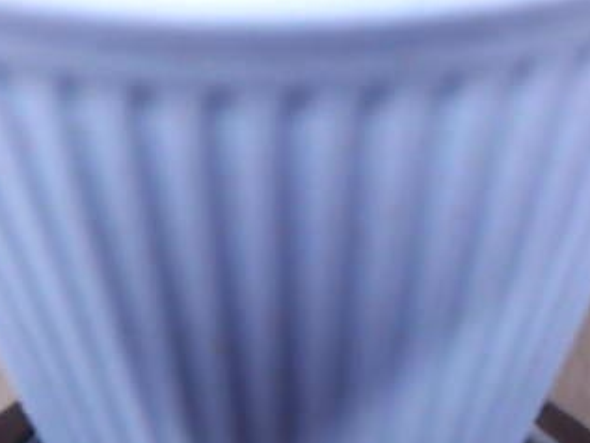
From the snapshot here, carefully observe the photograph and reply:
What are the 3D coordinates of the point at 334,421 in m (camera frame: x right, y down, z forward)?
(0.003, 0.016, 0.069)

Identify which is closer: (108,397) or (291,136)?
(291,136)

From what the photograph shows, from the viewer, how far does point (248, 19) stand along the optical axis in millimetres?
44

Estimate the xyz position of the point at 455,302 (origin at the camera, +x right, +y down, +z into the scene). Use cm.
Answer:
(1.2, 0.6, 6.1)

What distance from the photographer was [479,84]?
0.048 meters

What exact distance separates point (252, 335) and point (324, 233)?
0.037ft

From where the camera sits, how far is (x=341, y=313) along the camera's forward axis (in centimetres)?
6.0

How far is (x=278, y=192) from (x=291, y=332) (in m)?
0.013

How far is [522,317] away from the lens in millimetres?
66

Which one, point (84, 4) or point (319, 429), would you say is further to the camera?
point (319, 429)

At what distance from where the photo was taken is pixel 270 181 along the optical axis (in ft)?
0.169

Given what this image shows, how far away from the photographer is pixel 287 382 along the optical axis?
2.56 inches

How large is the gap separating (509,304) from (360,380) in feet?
0.042

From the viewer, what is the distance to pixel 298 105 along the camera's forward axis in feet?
0.157

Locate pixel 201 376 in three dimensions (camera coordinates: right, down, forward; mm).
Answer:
(-7, 12, 65)

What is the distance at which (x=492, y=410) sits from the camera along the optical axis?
7.6cm

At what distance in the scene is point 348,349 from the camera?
0.206 ft
